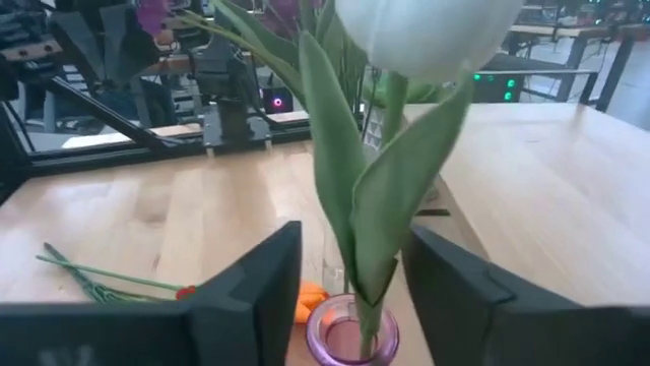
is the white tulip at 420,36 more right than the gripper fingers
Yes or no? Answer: Yes
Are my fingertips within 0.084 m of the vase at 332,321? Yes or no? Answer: Yes
